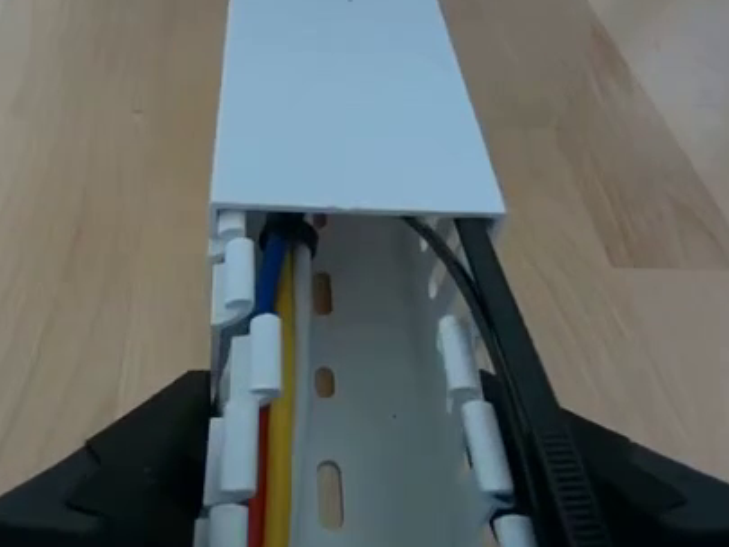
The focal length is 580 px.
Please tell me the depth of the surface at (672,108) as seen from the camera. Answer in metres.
about 0.224 m

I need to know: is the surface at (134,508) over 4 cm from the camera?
yep

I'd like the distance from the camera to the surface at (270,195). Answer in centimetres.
about 9.4 cm

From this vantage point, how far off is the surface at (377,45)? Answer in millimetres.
about 126 mm

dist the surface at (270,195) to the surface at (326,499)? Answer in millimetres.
about 60 mm

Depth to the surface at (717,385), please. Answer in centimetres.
about 15.2 cm

